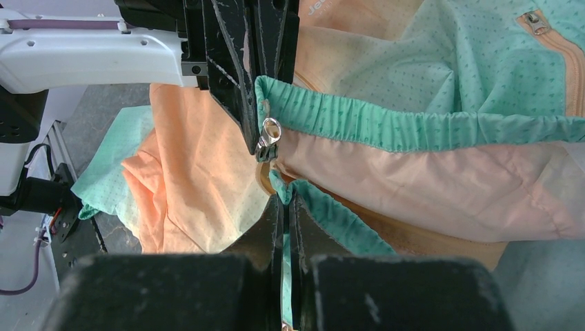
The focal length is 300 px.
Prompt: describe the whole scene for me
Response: Peach and mint fabric with zippers is spread over a grey surface. A black gripper with white arm parts reaches in from the upper left near a metal zipper pull, and another dark gripper at the bottom closes in on the mint edging.

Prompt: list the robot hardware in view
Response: black grippers, white arm parts, cables

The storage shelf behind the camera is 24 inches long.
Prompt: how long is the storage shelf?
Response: The storage shelf is 24 inches long.

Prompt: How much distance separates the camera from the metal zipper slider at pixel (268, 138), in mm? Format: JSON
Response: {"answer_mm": 144}

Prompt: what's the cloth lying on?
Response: a grey surface

